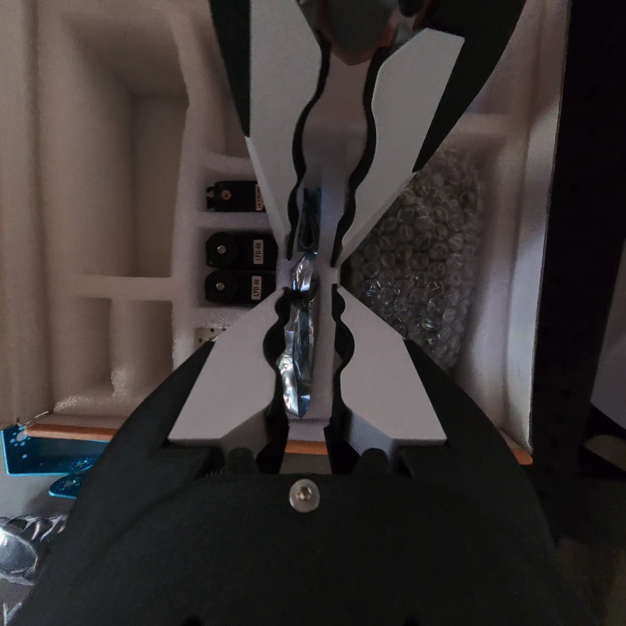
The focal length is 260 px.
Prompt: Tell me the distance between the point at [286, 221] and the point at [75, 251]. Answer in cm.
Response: Around 13.7cm.

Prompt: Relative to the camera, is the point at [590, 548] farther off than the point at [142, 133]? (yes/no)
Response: Yes.

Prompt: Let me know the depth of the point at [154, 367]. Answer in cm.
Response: Around 17.2cm.

